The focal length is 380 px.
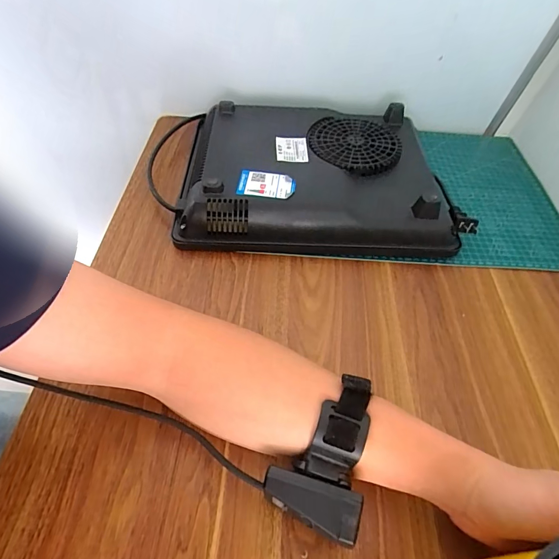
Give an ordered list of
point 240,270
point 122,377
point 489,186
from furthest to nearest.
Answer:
point 489,186, point 240,270, point 122,377

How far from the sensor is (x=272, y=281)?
429 millimetres

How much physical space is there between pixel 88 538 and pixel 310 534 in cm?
16.1

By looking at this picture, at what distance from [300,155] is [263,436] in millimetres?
346

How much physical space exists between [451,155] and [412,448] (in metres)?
0.51

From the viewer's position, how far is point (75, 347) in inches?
9.44

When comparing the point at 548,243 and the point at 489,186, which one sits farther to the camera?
the point at 489,186

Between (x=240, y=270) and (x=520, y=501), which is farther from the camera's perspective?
(x=240, y=270)

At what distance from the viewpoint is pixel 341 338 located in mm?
390

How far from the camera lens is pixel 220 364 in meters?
0.28

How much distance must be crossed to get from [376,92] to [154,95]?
2.218ft

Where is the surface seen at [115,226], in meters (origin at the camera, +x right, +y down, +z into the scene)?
(-0.200, -0.065, 0.461)

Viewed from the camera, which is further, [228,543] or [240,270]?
[240,270]

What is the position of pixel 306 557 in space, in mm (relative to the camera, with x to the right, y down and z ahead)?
(20, 201, 273)

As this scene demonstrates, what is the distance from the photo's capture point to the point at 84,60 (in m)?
0.98

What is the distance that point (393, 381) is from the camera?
363mm

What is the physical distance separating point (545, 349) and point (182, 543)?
39.3cm

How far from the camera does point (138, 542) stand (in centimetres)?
27.3

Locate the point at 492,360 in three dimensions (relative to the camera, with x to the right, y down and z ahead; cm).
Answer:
(21.7, 8.3, 38.5)

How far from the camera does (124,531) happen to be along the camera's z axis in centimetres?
27.6

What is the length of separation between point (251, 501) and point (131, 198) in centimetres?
39.0

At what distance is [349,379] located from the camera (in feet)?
0.90

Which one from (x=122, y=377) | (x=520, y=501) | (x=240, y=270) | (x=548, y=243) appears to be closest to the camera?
(x=520, y=501)
